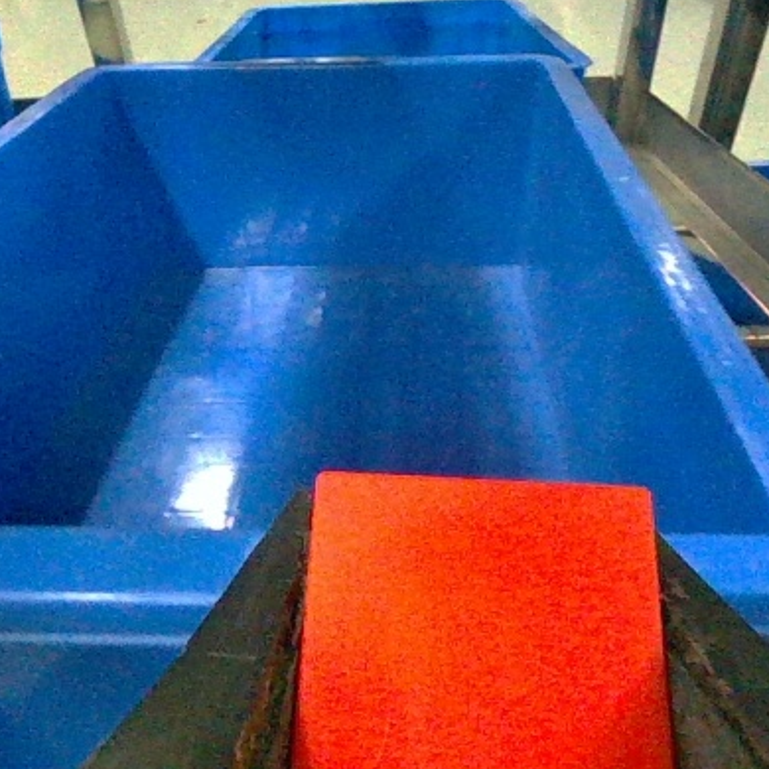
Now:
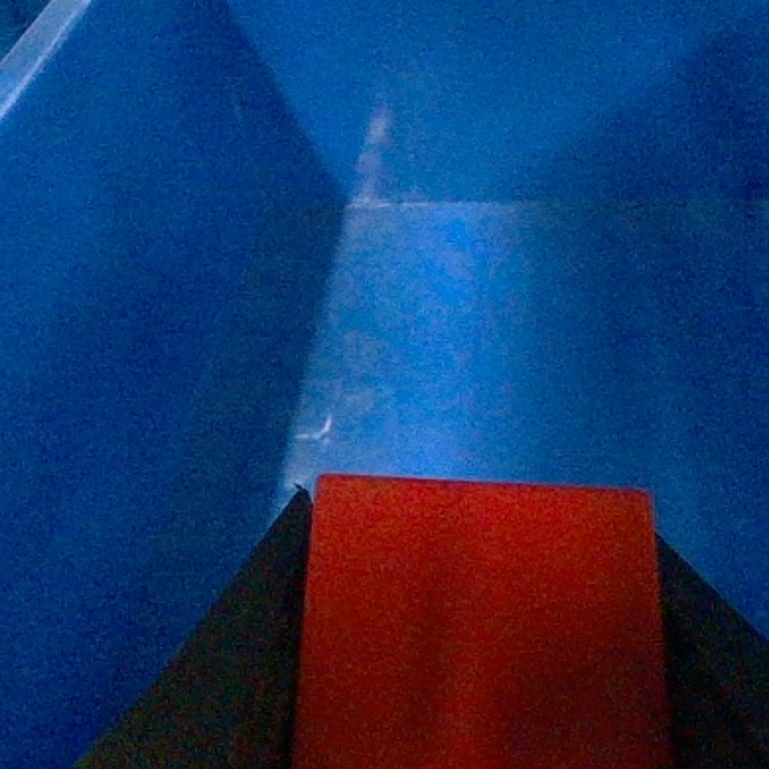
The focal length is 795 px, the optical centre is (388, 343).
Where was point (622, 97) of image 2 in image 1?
[376, 198]
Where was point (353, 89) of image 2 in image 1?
[212, 189]
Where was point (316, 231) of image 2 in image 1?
[184, 282]
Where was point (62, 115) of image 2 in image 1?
[36, 156]
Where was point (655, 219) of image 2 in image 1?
[404, 276]
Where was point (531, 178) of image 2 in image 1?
[327, 251]
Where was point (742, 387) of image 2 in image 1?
[438, 352]
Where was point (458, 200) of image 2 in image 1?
[281, 267]
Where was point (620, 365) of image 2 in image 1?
[368, 344]
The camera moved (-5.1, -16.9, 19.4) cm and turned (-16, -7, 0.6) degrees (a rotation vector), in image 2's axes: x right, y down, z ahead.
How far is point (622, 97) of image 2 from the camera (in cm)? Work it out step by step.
Same point in image 1: (376, 198)
Lens distortion: small
Without the rotation = (376, 198) rotated by (16, 7, -0.6) degrees = (475, -53)
Parallax in y = -53 - 97 = -150 px
Pixels from centre = -53 - 343 = -396 px
Depth = (focal length * move down - pixels from centre * move ahead) / parallax = (795 * (-16.9) - (-396) * 19.4) / (-150) = (-13435.5 - (-7682.4)) / (-150) = -5753.1 / (-150) = 38.4 cm
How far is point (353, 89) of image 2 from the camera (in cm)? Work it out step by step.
Same point in image 1: (212, 189)
Lens distortion: small
Without the rotation = (212, 189) rotated by (16, 7, -0.6) degrees = (297, -54)
Parallax in y = -54 - 89 = -143 px
Pixels from centre = -54 - 343 = -397 px
Depth = (focal length * move down - pixels from centre * move ahead) / parallax = (795 * (-16.9) - (-397) * 19.4) / (-143) = (-13435.5 - (-7701.8)) / (-143) = -5733.7 / (-143) = 40.1 cm
